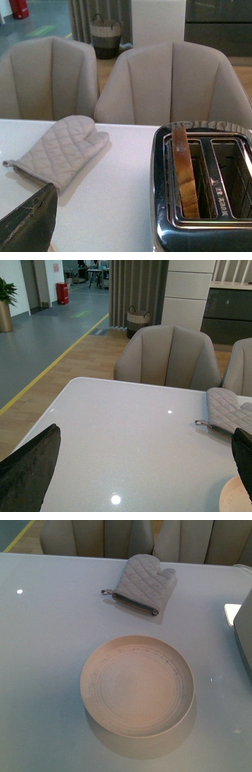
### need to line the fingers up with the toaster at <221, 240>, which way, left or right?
right

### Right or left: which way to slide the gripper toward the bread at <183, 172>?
right

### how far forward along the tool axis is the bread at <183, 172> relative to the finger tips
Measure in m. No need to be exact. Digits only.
0.17

